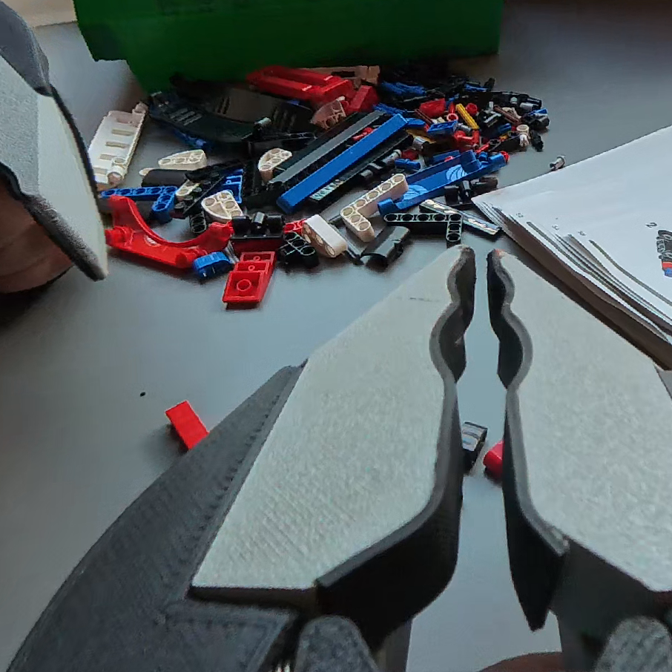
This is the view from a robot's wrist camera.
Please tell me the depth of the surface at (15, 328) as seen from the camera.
roughly 30.0 cm
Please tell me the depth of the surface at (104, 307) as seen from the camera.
roughly 30.0 cm
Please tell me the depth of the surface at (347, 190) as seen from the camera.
roughly 33.6 cm
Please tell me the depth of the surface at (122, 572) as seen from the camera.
roughly 7.4 cm
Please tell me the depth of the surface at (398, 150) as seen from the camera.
roughly 35.0 cm
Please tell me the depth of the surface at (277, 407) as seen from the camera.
roughly 9.3 cm
